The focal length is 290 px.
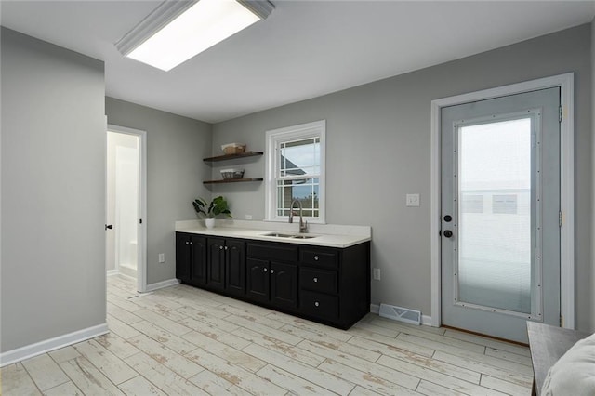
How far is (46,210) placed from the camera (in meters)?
2.38

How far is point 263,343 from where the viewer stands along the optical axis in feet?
8.07

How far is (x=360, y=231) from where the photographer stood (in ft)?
10.6

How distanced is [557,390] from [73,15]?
3268mm

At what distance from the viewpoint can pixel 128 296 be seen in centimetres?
374

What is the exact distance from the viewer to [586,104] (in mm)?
2133

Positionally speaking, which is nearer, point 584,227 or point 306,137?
point 584,227

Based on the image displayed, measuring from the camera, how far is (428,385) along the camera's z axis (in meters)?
1.89

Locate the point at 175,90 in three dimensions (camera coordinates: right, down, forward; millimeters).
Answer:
(-1453, -1276, 3398)

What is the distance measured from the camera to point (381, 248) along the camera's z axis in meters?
3.09

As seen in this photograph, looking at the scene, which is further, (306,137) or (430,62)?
(306,137)

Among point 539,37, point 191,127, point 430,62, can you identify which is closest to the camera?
point 539,37

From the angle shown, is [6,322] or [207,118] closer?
[6,322]

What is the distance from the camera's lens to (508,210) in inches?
97.0

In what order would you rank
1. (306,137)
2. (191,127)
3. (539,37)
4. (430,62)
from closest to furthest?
(539,37), (430,62), (306,137), (191,127)

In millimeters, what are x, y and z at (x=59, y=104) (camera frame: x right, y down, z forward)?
(-2041, -800, 2447)

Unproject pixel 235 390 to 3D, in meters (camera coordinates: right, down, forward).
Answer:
(-0.40, 1.24, 1.84)

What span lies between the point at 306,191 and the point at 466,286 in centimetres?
208

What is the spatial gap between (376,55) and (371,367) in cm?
259

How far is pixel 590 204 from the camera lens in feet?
6.86

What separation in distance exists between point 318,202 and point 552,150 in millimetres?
2300

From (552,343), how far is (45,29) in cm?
394

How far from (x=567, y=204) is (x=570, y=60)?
111cm
